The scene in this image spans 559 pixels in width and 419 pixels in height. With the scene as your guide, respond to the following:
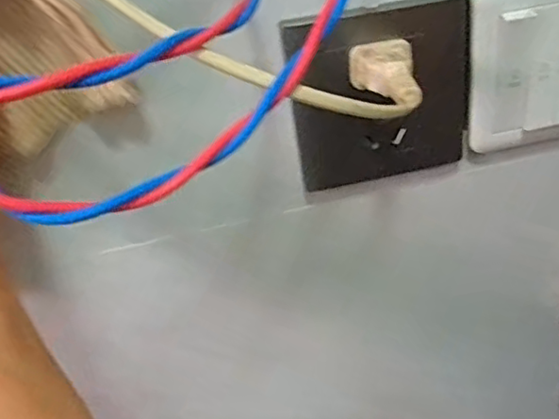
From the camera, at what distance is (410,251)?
0.361 metres

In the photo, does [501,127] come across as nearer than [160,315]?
Yes

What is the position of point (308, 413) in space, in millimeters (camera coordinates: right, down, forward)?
(21, 143, 433)

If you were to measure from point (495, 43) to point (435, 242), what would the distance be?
0.124m

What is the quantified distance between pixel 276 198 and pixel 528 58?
14.2 centimetres

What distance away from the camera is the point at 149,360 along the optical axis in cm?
37.0

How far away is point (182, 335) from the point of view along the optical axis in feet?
1.204

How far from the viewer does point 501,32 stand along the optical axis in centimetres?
28.0

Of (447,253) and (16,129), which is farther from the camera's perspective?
(447,253)

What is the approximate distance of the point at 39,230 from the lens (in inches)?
12.25

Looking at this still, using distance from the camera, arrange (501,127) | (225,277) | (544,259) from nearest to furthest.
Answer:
(501,127), (225,277), (544,259)

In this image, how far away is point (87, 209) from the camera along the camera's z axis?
0.549ft

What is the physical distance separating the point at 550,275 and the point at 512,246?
41 millimetres

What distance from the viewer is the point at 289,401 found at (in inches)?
16.60

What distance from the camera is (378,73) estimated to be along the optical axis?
0.265 meters

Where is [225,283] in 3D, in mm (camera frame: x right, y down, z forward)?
(-29, 41, 352)

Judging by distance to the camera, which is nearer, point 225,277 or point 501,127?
point 501,127

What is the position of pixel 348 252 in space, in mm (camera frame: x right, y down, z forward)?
(40, 25, 354)

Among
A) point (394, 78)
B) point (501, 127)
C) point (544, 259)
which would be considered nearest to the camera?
point (394, 78)

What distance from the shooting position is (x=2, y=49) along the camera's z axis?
26.2 centimetres

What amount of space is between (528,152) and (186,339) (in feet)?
0.727

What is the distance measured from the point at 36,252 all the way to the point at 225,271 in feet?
0.307

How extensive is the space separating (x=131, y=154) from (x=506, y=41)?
0.183 m
